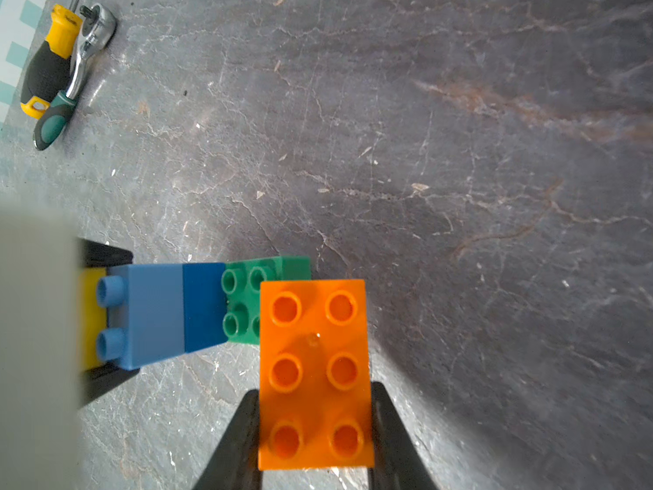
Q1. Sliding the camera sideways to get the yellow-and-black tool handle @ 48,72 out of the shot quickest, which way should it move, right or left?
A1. right

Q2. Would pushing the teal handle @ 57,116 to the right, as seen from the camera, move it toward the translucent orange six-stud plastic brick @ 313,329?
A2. yes

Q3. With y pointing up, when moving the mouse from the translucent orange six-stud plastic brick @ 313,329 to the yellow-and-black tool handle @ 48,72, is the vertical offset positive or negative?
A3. positive

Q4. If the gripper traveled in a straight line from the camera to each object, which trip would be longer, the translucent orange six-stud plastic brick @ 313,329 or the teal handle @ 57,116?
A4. the teal handle

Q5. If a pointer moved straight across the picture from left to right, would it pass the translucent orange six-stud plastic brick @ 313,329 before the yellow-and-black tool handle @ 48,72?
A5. no

